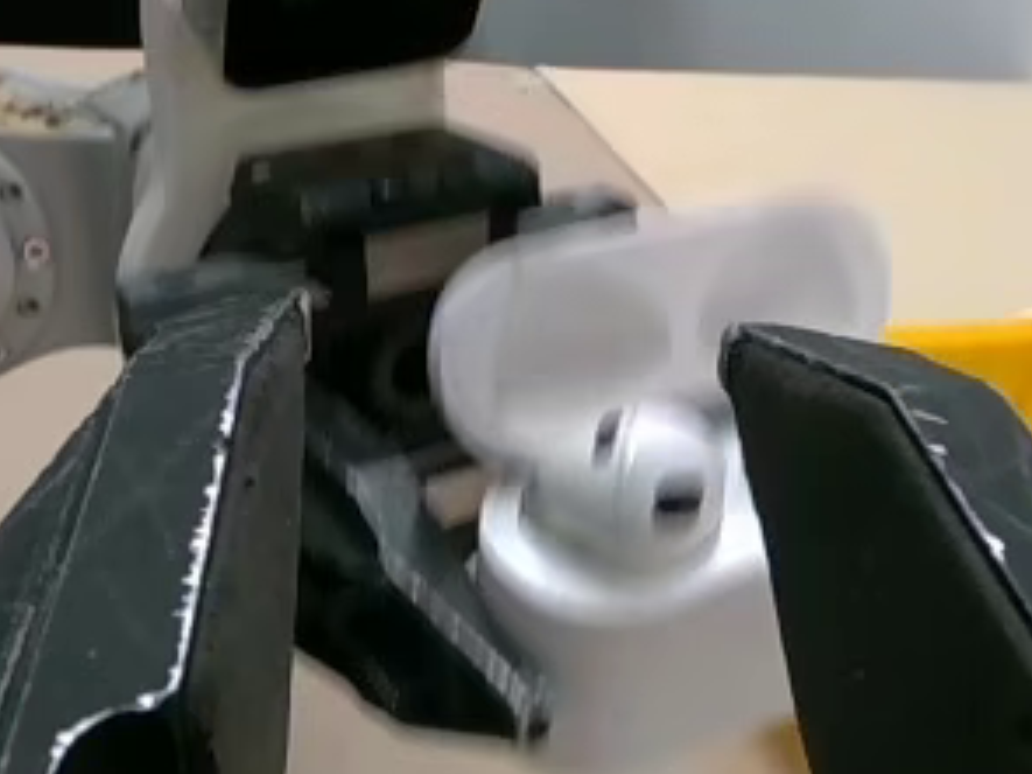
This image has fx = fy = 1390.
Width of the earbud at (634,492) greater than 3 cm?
No.
